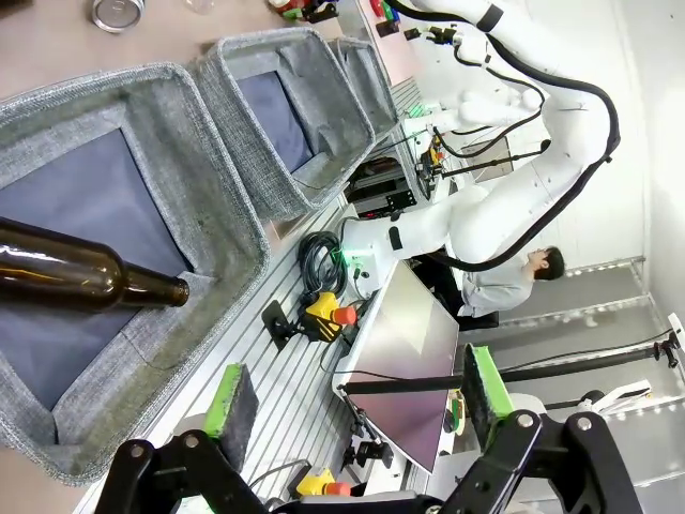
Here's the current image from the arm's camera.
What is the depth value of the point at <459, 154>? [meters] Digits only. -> 2.300
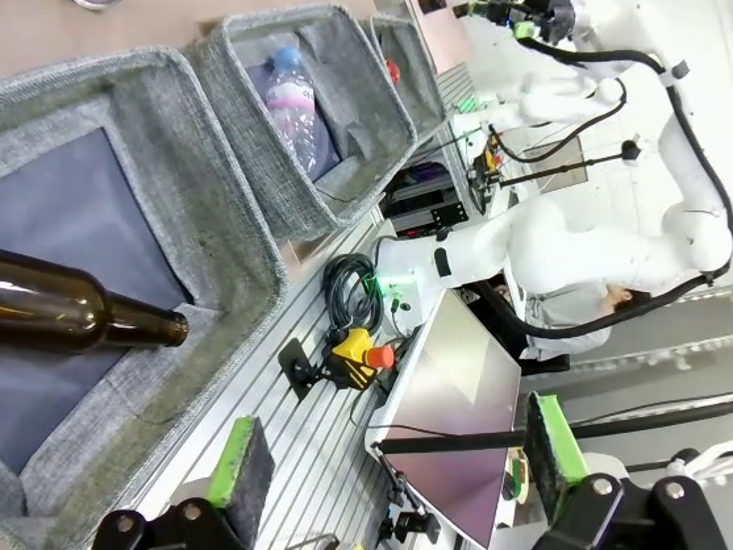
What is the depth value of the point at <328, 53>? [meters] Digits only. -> 0.609
